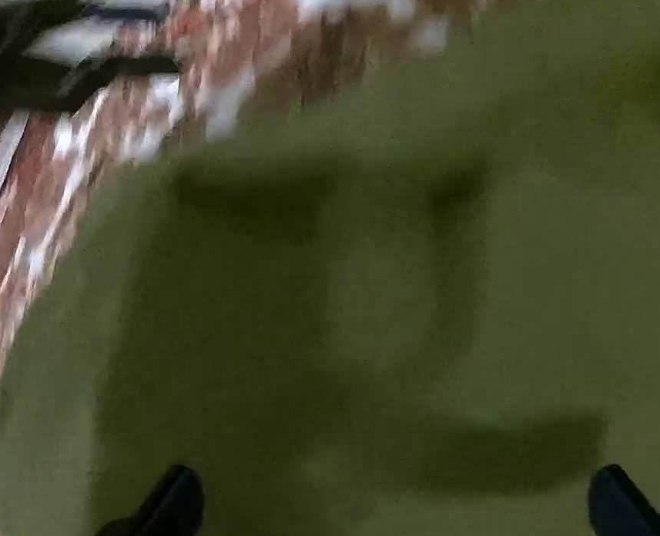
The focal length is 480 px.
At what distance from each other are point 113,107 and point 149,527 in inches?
30.32

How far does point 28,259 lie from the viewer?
64.8 centimetres

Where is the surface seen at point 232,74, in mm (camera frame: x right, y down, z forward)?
(-121, -233, 528)

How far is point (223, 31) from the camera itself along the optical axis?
57.4 centimetres

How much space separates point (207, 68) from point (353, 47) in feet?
0.717

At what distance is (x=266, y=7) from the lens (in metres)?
0.542

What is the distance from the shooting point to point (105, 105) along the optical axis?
73.3 cm

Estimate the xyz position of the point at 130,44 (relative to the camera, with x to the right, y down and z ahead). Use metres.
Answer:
(-0.384, -0.428, 0.765)

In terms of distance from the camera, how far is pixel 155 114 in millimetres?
593

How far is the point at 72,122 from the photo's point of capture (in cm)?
80.8

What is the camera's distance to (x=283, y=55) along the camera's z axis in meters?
0.496

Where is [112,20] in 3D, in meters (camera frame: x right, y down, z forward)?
(-0.148, -0.167, 0.259)

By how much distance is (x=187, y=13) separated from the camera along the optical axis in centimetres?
67.9

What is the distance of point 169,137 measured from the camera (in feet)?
1.760
